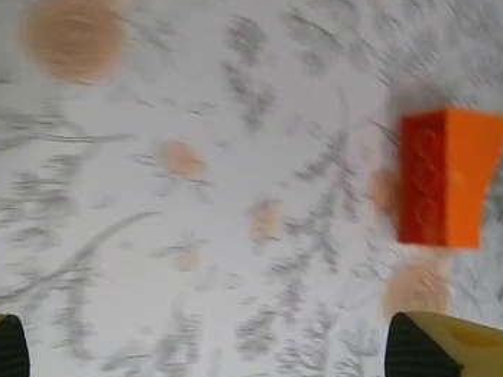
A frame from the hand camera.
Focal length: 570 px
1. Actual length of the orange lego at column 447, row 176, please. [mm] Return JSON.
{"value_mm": 63}
